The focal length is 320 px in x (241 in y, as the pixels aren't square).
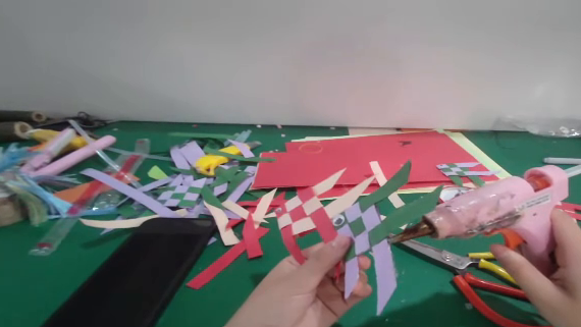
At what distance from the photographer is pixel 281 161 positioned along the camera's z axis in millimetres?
531

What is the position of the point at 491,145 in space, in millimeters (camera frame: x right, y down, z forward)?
(367, -48, 529)

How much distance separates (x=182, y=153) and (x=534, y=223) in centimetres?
49.2

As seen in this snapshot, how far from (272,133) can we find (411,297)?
0.46 meters

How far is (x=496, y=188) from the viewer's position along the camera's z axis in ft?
0.54

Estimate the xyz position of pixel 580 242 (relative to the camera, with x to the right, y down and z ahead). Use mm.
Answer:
(174, 62, 154)

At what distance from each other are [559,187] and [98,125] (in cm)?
74.7

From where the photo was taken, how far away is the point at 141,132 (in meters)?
0.68

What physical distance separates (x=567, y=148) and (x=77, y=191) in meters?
0.76

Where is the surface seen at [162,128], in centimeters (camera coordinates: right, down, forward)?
(-21.8, -8.2, 68.0)

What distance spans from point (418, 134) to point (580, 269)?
47.0cm

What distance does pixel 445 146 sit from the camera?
20.90 inches

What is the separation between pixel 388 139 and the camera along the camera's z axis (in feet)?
1.89

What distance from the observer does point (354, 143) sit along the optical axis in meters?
0.58

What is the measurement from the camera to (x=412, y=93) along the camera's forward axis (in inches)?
23.59

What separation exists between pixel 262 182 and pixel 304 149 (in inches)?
5.25

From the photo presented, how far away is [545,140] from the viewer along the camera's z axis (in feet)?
1.72

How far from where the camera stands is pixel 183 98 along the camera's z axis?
78.5 centimetres
